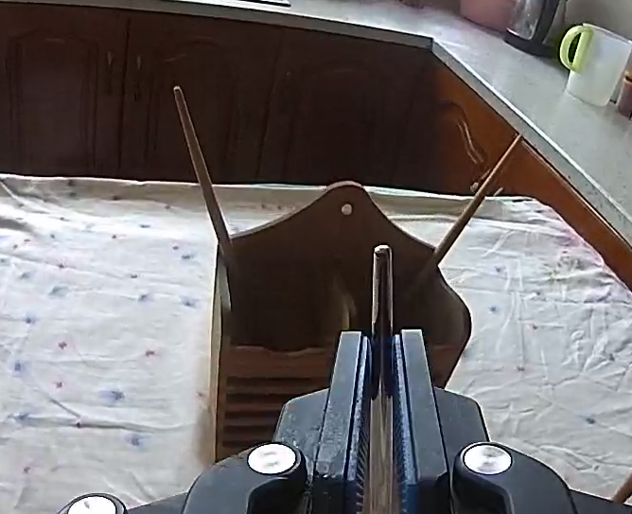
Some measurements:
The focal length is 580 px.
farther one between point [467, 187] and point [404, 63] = point [404, 63]
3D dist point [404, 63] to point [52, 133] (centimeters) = 88
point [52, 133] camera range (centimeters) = 131
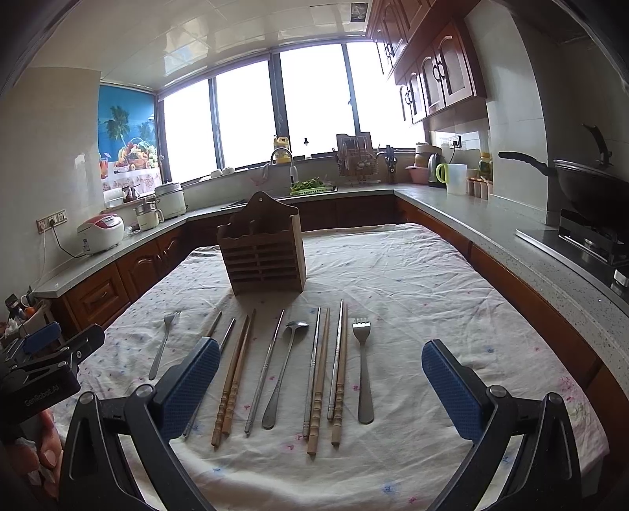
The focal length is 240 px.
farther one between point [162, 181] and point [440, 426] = point [162, 181]
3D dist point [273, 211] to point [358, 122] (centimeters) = 187
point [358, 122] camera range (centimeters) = 183
